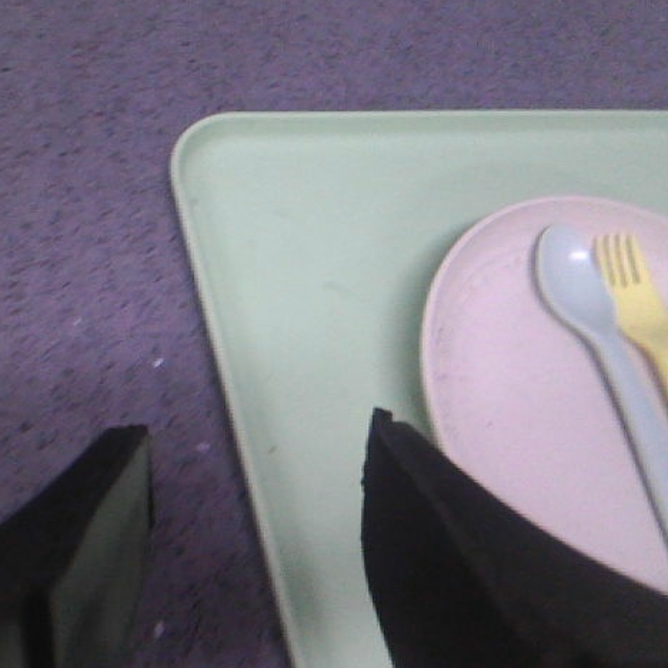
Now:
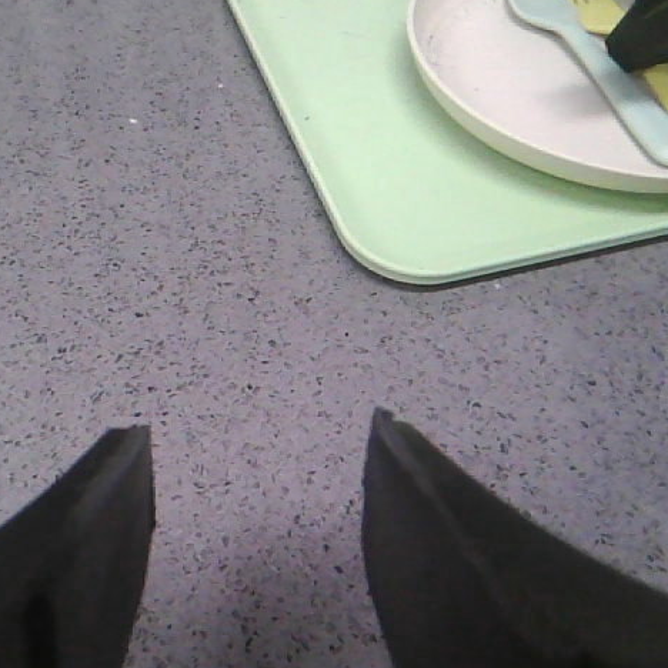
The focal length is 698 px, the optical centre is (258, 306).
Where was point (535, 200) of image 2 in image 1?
hidden
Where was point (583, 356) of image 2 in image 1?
out of view
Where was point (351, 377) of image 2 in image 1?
out of view
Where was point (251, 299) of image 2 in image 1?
out of view
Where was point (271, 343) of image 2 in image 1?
out of view
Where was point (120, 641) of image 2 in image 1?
on the gripper
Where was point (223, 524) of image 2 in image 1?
out of view
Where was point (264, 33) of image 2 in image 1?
[222, 267]
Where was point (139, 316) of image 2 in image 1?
out of view
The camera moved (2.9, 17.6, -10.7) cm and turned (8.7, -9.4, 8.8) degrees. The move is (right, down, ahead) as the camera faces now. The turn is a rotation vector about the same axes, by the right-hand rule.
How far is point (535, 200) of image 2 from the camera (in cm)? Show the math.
In image 1: hidden, so can't triangulate
Depth ~ 31.5 cm
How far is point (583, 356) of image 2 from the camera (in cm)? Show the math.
In image 1: out of view, so can't triangulate
Depth ~ 26.7 cm
